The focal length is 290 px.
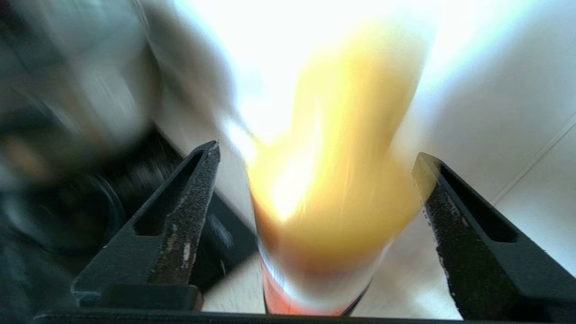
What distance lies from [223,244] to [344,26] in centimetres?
16.7

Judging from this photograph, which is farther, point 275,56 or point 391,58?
point 275,56

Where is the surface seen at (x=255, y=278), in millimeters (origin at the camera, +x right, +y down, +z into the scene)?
(-23, 78, 205)

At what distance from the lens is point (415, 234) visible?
8.84 inches

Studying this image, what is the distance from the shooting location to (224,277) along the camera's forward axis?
0.20 m

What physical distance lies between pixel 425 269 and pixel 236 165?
17.7 centimetres

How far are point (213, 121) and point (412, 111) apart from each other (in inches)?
8.22

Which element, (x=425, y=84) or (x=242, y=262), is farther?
(x=242, y=262)

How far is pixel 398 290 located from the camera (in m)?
0.21

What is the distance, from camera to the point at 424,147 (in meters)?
0.17

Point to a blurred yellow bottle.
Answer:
(333,180)

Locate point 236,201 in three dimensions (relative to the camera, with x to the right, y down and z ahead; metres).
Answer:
(-0.043, 0.029, 0.243)

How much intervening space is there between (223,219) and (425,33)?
7.13 inches

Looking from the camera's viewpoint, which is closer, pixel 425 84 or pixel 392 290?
pixel 425 84

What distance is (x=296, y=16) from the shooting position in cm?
19.5

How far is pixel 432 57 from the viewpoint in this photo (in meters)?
0.14

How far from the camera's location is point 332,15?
0.16 m

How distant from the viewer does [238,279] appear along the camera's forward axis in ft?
0.67
